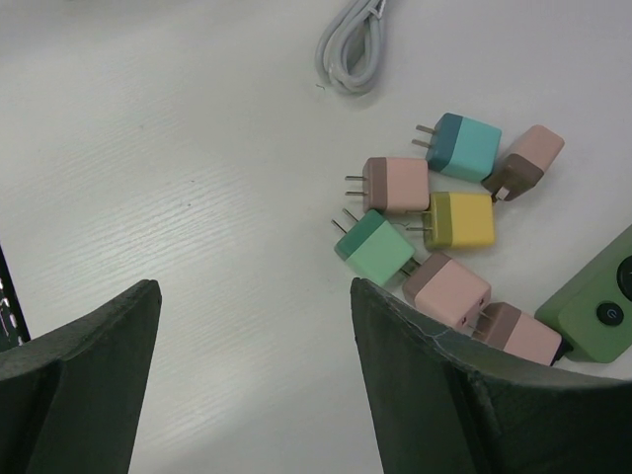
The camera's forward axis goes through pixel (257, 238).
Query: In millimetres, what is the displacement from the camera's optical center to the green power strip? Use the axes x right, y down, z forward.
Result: (249, 40, 289)
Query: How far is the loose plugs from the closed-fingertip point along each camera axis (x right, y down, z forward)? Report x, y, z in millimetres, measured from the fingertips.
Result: (131, -28, 164)
